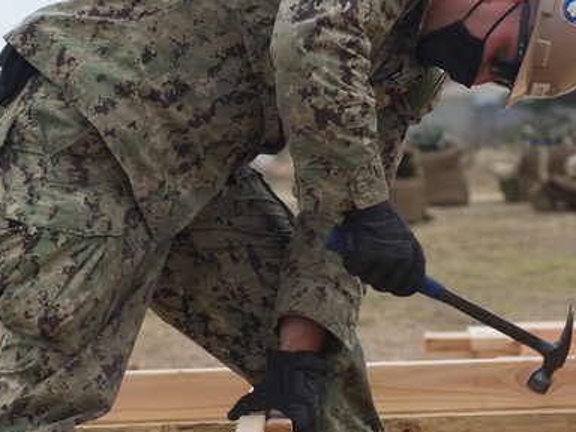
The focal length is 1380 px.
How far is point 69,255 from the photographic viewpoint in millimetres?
2671

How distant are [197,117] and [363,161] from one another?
16.9 inches

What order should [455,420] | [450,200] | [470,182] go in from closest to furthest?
[455,420]
[450,200]
[470,182]

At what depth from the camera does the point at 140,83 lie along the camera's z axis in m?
2.76

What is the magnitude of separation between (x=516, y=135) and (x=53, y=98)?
72.3 ft

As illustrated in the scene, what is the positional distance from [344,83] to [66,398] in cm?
83

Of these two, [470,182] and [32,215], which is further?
[470,182]

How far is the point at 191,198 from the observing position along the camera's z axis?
285 cm

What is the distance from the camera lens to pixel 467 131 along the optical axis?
27175mm

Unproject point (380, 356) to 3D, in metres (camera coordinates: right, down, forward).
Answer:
(0.46, 0.70, 6.83)

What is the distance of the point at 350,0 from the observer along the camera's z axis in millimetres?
2473

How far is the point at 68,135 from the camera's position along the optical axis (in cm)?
272

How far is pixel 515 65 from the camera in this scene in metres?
2.76

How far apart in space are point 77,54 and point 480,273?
759cm

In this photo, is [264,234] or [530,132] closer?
[264,234]

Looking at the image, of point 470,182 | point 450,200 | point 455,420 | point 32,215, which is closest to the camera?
point 32,215

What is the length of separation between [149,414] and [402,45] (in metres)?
1.20

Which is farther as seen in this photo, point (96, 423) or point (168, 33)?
point (96, 423)

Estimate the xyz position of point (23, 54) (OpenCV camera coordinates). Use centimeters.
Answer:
(-53, -32, 280)

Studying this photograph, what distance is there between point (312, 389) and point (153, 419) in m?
0.73

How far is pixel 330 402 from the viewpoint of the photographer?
302cm

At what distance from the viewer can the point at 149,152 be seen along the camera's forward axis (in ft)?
9.03

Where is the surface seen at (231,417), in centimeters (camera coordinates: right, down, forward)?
(-12, 41, 282)
